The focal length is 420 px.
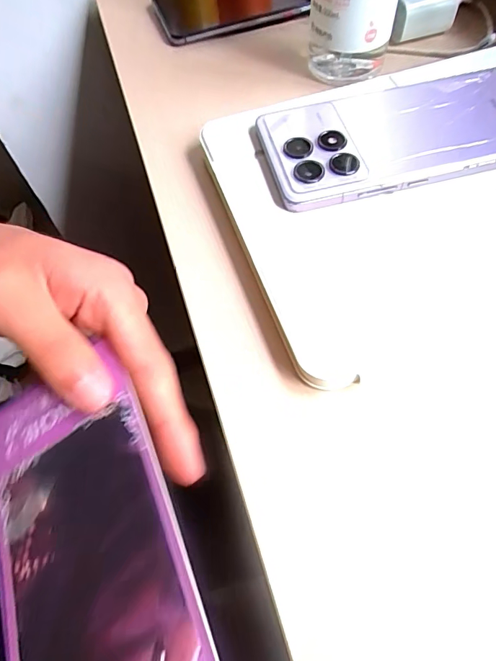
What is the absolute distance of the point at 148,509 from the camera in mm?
141

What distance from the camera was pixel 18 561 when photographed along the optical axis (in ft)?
0.508

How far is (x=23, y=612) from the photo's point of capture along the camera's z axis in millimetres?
146

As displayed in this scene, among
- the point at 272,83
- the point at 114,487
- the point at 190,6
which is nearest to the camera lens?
the point at 114,487

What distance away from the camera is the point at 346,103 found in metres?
0.240

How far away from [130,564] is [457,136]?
249mm

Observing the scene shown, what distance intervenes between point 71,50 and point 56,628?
1.608 feet

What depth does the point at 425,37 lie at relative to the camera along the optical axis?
0.313 meters

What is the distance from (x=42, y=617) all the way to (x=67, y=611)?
0.011 meters

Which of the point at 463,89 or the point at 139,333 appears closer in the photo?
the point at 139,333

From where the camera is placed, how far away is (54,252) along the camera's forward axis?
17.6cm

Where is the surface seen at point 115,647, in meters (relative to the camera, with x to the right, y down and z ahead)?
(-0.039, 0.094, 0.127)

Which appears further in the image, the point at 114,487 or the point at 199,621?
the point at 114,487

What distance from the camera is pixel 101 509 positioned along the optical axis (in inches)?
5.89

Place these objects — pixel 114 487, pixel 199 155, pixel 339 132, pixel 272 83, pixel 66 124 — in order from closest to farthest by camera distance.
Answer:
pixel 114 487 < pixel 339 132 < pixel 199 155 < pixel 272 83 < pixel 66 124

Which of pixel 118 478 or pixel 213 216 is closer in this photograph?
pixel 118 478

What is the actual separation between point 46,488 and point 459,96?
0.946 ft

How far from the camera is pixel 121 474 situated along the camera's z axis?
15.0 centimetres

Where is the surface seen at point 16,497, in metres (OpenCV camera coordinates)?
(-0.090, 0.065, 0.168)

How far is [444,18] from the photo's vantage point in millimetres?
304

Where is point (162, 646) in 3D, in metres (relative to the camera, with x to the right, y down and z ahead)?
(-0.024, 0.090, 0.122)

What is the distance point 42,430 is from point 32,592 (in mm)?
57

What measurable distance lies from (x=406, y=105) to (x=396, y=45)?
0.328 feet
